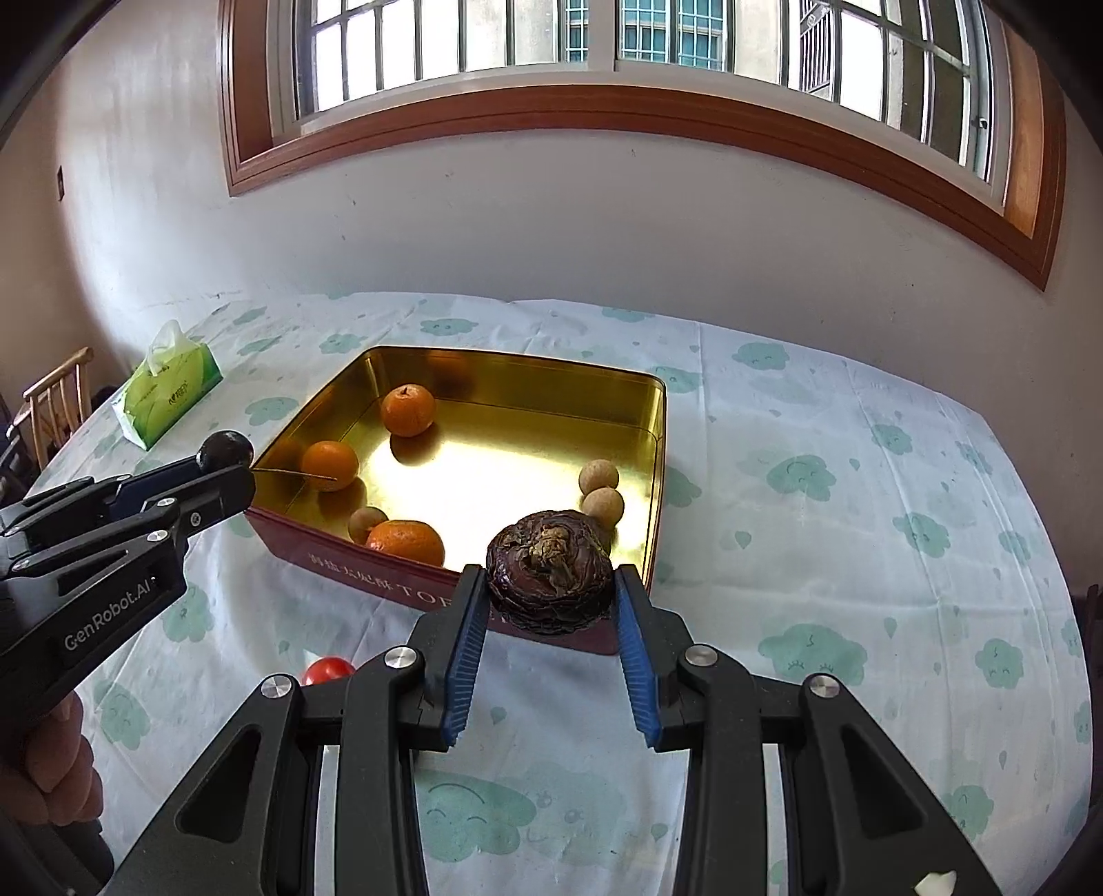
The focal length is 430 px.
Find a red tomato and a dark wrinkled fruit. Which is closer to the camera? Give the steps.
Red tomato: pixel (331, 667), depth ≈ 15.9 cm
Dark wrinkled fruit: pixel (549, 567), depth ≈ 10.9 cm
Comparison: 10.9 < 15.9
Answer: dark wrinkled fruit
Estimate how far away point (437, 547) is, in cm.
20.6
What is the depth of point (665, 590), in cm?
21.7
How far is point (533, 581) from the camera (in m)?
0.108
